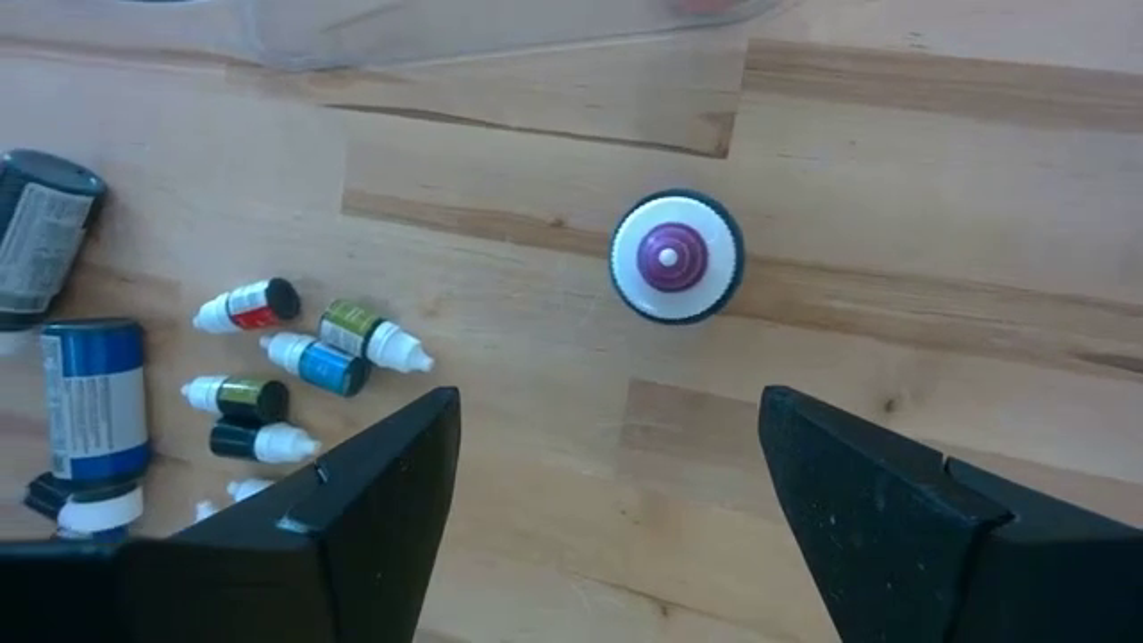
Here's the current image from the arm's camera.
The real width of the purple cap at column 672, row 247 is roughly 1.4 cm.
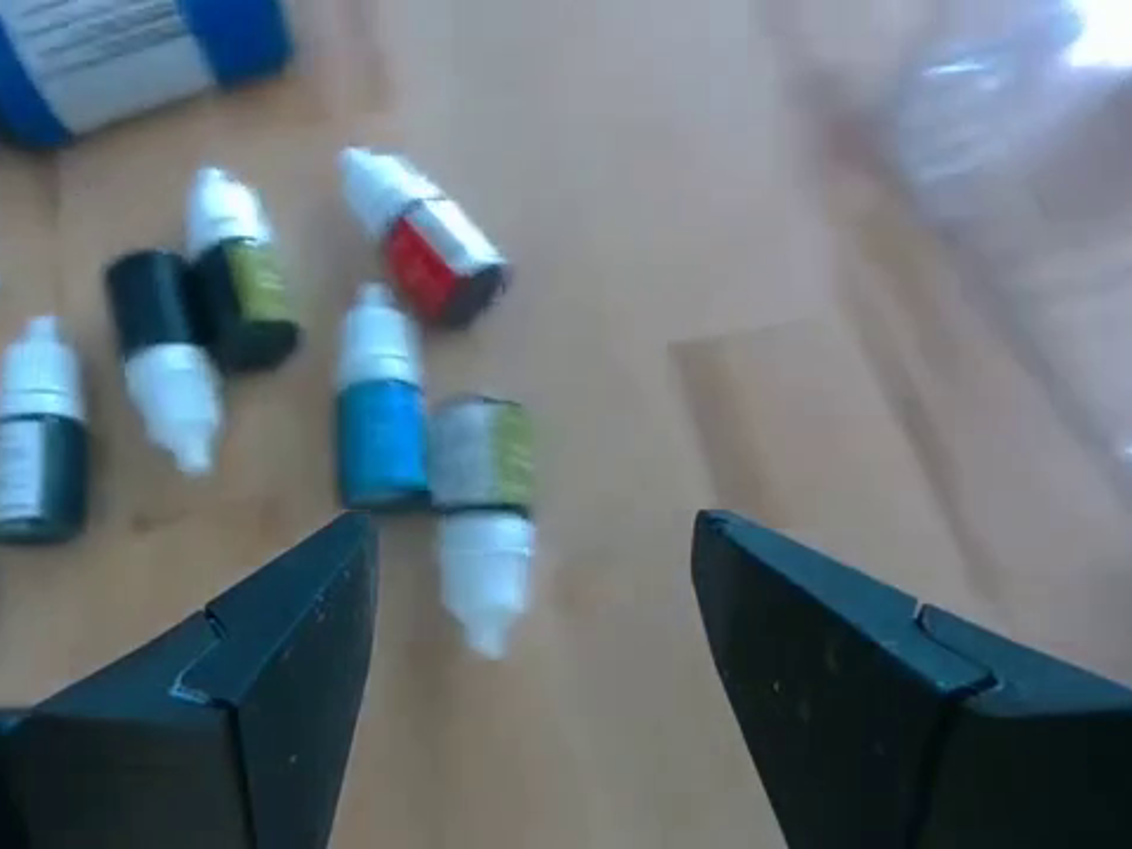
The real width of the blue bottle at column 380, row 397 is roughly 1.7 cm.
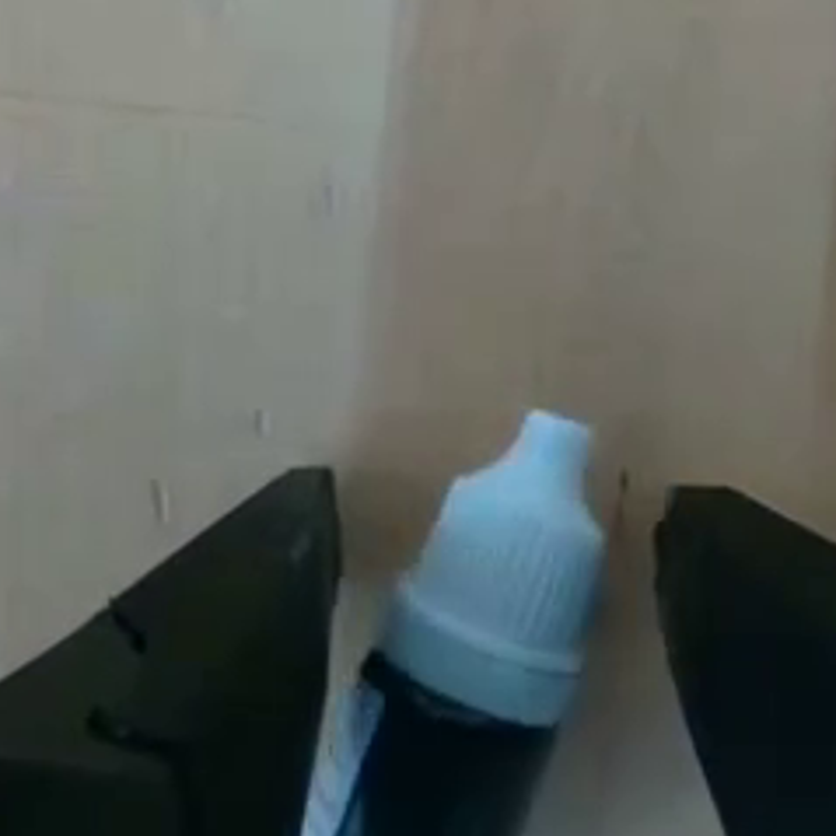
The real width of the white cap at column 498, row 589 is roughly 1.6 cm.
